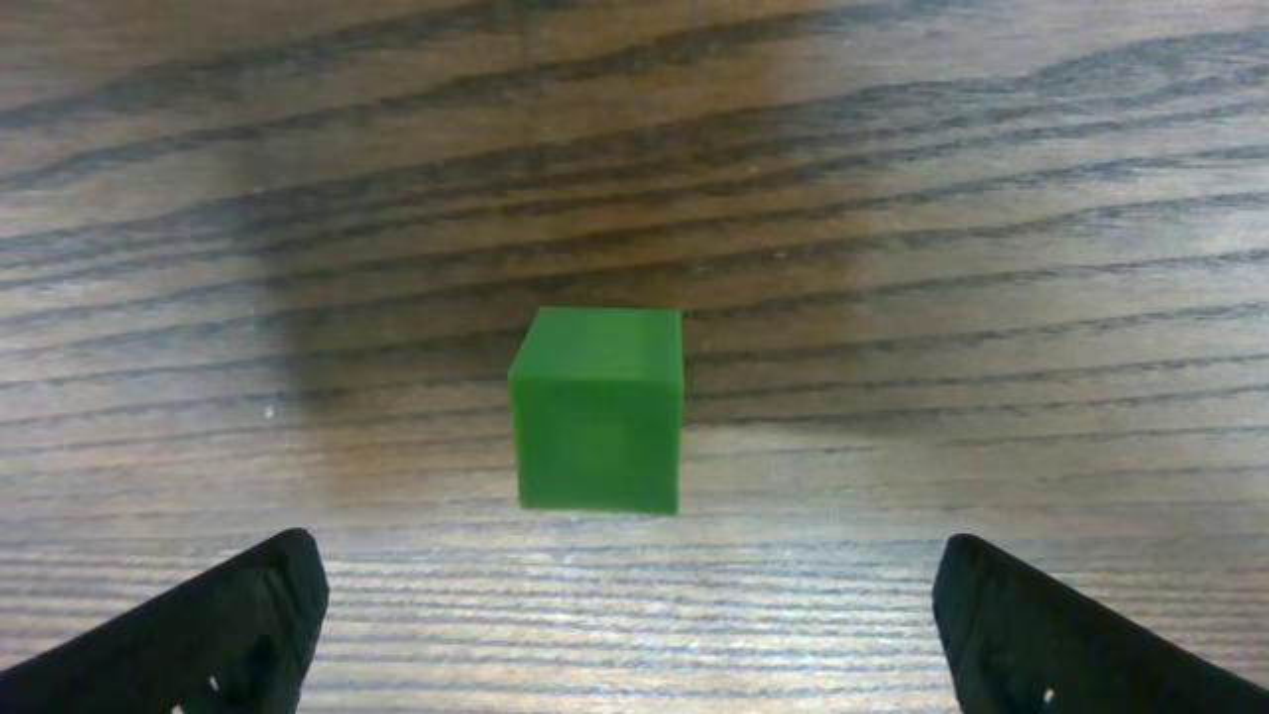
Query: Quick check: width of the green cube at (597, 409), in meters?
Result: approximately 0.026 meters
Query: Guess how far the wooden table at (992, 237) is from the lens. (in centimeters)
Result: approximately 10.8 centimeters
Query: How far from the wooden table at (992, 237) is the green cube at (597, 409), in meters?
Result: approximately 0.072 meters
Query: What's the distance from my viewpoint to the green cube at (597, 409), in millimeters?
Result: approximately 97 millimeters
